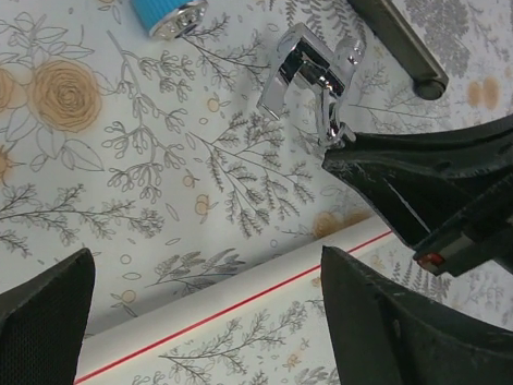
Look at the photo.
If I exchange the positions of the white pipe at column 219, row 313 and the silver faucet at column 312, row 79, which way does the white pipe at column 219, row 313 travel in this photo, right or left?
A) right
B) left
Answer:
A
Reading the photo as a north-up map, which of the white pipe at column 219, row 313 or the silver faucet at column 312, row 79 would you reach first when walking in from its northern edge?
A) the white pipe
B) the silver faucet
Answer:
B
